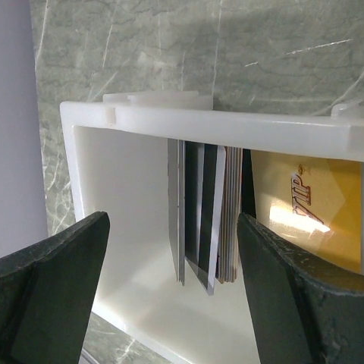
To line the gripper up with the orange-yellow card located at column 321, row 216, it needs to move 6 cm right.
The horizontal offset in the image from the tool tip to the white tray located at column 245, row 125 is 2 cm right.
